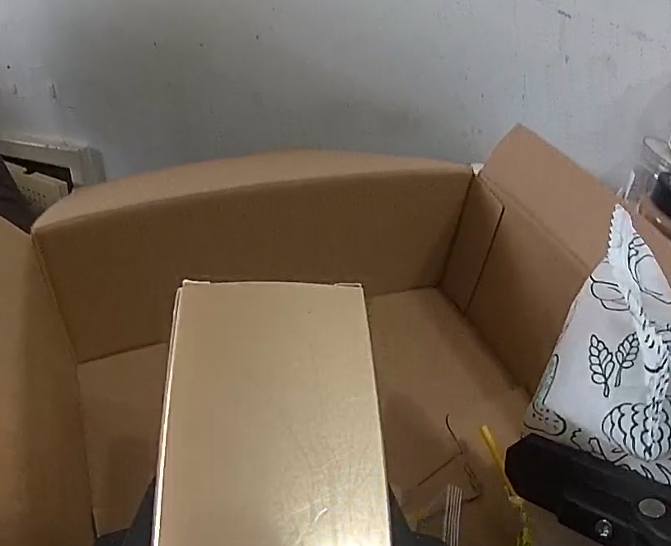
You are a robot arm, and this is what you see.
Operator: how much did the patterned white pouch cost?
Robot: can't tell from the photo
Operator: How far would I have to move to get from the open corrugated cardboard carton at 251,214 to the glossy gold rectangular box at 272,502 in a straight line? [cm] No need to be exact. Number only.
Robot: 17
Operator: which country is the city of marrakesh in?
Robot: morocco
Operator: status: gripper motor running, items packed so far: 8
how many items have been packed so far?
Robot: 8 items
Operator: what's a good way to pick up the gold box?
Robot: grip it gently by its two opposite sides so the thin card doesn't get crushed.
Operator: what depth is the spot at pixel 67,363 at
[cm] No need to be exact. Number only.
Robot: 22
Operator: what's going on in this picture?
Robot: a shiny gold box is held over an open cardboard carton, with a white pouch printed with black plant drawings off to the right and a pale wall behind.
